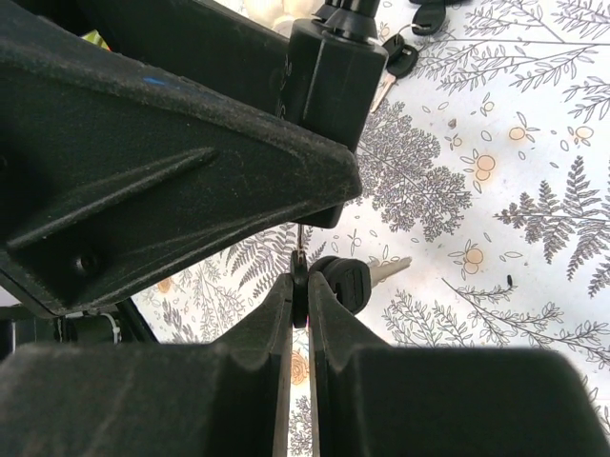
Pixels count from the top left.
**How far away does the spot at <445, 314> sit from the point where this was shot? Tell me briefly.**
Estimated at 9.6 inches.

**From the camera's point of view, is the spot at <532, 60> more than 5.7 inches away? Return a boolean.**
true

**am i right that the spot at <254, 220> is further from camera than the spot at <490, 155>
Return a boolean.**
false

